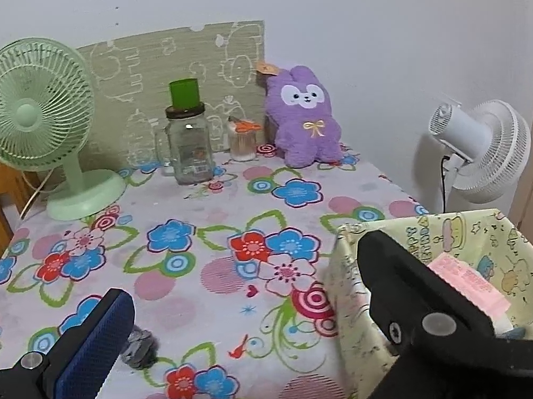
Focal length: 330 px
[request] Which direction, left or right as seen in the image, should the purple plush bunny be nudged to get it closer to the green desk fan at (33, 110)?
[reply] Left
[request] After rotating the image a quarter turn to the left, would the white floor fan at (480, 146) sit above or below the purple plush bunny?
[reply] Above
[request] Would the left-right distance between the green desk fan at (33, 110) and the white floor fan at (480, 146) start shrinking if the green desk fan at (33, 110) rolled toward the right of the picture?
[reply] Yes
[request] If a robot cleared objects in order of distance from the camera, farthest first, would the purple plush bunny be cleared before the green desk fan at (33, 110)?
[reply] Yes
